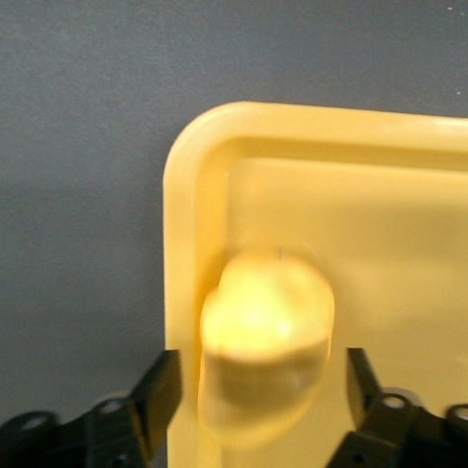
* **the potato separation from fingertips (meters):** 0.021
